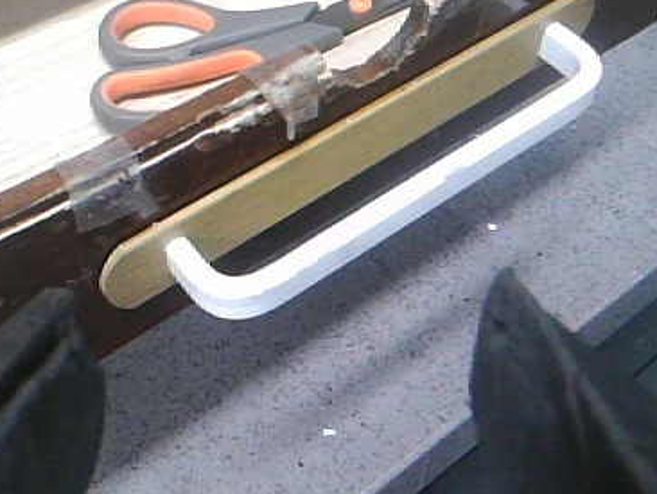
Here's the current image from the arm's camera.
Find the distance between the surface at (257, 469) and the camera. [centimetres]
37.3 cm

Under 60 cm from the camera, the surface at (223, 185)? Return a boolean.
True

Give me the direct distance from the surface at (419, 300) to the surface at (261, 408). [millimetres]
89 mm

